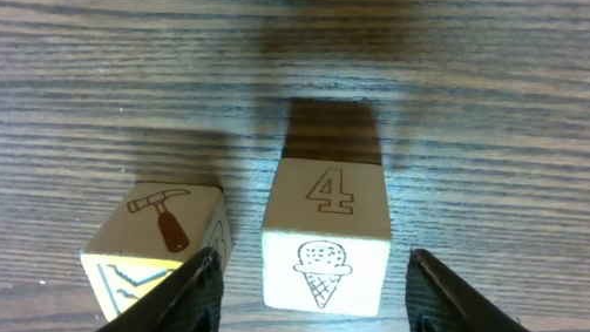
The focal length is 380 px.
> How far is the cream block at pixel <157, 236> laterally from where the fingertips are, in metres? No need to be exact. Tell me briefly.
Roughly 0.04 meters to the left.
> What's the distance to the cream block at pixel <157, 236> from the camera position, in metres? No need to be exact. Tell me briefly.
0.10 meters or so.
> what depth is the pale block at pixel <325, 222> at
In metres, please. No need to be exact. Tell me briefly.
Somewhere near 0.09 meters.
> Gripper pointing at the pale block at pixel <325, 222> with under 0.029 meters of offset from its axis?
yes
